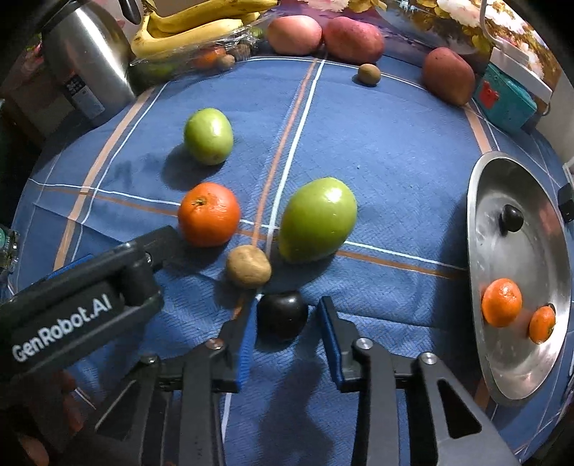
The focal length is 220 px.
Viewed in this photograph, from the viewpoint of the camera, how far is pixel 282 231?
11.7 cm

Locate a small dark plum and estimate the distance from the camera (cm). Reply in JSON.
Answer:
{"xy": [282, 315], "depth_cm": 11.0}

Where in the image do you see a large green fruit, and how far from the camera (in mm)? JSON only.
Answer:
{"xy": [318, 219], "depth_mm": 108}

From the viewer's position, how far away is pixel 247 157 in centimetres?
15.8

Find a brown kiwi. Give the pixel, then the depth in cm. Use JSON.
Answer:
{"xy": [248, 266], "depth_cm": 11.5}

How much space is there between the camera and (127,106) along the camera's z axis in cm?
20.6

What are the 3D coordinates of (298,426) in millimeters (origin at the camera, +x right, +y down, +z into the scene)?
(8, 114, 104)

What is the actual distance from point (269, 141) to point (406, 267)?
0.14 metres

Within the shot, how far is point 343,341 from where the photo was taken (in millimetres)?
82

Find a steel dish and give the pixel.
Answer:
(520, 376)

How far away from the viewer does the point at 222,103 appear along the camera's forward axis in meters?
0.18

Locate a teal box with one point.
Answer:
(502, 100)

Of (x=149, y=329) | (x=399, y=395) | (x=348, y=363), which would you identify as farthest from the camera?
(x=149, y=329)

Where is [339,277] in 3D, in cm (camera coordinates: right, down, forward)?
(3.2, 1.9, 12.9)

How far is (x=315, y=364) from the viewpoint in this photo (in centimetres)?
11.6

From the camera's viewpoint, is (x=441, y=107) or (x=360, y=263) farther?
(x=441, y=107)

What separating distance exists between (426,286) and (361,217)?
0.213 feet

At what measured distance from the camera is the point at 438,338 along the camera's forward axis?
0.369 feet

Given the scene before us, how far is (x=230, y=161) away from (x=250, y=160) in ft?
0.06

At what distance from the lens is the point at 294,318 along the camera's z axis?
0.11 metres

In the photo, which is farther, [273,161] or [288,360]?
[273,161]

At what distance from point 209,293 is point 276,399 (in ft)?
0.26
